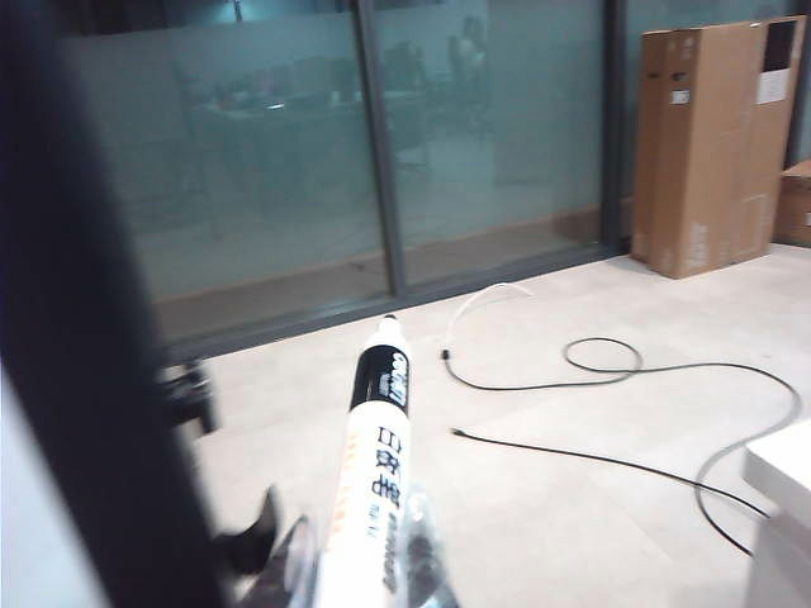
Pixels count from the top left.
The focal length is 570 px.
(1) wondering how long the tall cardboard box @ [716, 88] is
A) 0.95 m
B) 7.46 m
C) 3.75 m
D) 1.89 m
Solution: A
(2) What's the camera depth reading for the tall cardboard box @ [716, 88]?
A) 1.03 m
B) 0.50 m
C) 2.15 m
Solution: C
